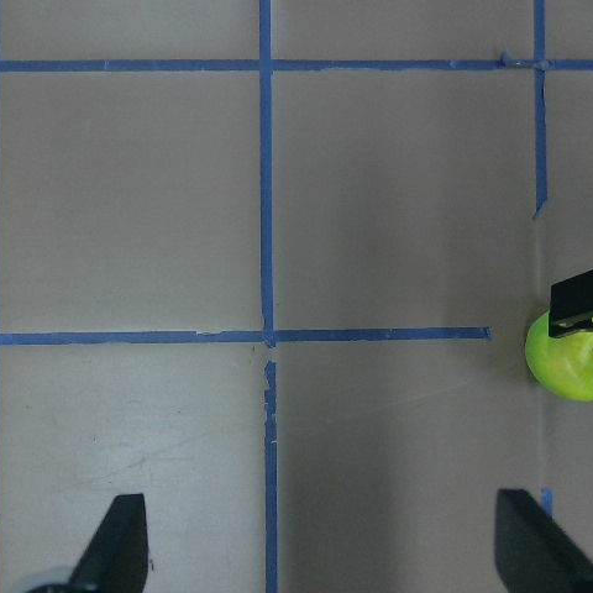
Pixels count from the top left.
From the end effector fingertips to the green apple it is 14 inches.
